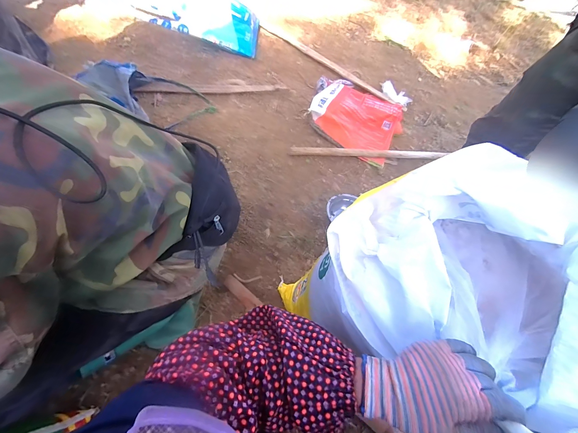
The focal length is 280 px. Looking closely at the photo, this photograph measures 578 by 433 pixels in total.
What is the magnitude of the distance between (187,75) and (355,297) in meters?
1.474

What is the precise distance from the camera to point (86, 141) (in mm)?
369

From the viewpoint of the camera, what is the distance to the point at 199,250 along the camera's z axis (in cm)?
51.8

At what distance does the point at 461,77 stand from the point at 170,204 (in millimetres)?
2677

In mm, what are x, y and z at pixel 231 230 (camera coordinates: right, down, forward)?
(-125, 30, 608)

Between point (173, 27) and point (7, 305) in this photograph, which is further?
point (173, 27)

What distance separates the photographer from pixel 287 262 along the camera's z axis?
929mm

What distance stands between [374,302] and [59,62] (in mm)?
1737

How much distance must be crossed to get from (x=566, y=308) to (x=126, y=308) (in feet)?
2.164

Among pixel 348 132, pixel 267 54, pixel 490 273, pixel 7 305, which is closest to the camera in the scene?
pixel 7 305

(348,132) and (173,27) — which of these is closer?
(348,132)

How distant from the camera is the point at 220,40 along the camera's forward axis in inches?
60.57

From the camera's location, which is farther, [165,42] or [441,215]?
[165,42]

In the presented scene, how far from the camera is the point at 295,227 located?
0.997 m

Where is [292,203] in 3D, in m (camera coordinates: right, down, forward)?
(0.015, -0.051, 1.060)

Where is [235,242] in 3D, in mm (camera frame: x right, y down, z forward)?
(-179, 86, 944)

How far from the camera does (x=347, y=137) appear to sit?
1312 millimetres

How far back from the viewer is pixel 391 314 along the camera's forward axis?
1.244 ft

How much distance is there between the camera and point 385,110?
4.645 feet

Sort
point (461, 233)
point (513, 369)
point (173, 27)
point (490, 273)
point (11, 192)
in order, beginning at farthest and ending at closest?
point (173, 27)
point (461, 233)
point (490, 273)
point (513, 369)
point (11, 192)

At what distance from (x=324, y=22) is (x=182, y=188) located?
2229 mm

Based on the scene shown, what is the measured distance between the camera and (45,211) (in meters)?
0.308

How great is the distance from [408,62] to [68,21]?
2.217 m
